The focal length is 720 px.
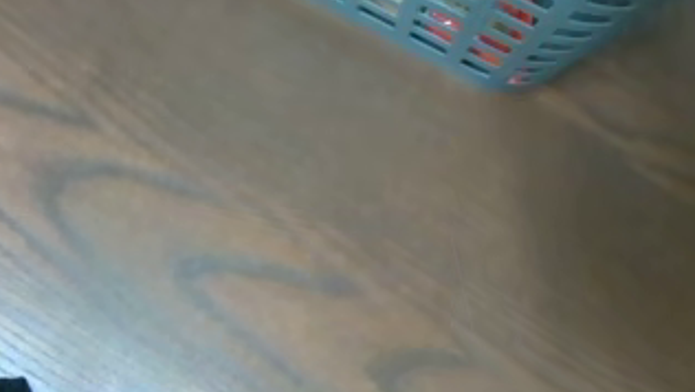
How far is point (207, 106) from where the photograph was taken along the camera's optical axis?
0.48 meters

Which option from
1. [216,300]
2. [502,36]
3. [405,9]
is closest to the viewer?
[502,36]

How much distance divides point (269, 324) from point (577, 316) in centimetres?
20.0

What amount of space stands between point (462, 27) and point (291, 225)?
0.17m

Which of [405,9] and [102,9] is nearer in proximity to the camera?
[405,9]

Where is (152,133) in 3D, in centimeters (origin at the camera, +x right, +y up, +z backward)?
(-12.1, 4.0, -47.0)

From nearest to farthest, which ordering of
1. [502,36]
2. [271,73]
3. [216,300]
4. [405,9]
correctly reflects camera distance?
1. [502,36]
2. [405,9]
3. [216,300]
4. [271,73]

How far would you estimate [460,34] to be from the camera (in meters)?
0.41

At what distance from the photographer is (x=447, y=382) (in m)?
0.45

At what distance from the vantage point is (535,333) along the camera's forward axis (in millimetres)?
458

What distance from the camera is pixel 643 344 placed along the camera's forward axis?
46.1cm

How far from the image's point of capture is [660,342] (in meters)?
0.46

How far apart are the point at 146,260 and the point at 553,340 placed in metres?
0.26

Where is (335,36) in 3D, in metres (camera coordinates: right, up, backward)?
(-0.007, 0.110, -0.494)

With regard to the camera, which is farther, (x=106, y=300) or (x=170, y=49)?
(x=170, y=49)

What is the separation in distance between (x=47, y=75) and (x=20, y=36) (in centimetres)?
3.2

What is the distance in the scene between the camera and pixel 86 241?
45.3cm

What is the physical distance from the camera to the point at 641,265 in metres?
0.47

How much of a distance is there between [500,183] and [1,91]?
32.1 cm

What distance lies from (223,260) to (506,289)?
0.18 meters

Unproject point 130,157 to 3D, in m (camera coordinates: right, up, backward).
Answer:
(-0.132, 0.024, -0.466)

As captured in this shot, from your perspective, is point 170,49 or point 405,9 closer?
point 405,9

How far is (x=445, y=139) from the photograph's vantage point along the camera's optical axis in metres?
0.48
